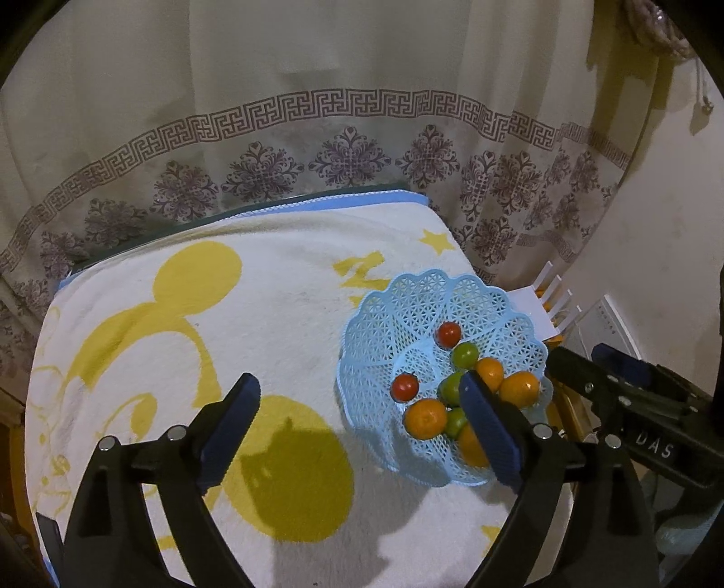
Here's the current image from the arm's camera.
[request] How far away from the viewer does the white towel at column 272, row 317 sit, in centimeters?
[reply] I'd estimate 31.7 cm.
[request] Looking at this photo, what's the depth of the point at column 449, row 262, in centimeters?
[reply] I'd say 36.5 cm.
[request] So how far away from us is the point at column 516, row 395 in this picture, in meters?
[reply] 0.223 m or so.
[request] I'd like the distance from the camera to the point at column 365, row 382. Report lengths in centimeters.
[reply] I'd estimate 25.0 cm.
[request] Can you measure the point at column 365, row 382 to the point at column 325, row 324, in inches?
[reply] Looks like 3.5 in.
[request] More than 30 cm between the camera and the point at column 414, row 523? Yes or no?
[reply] No
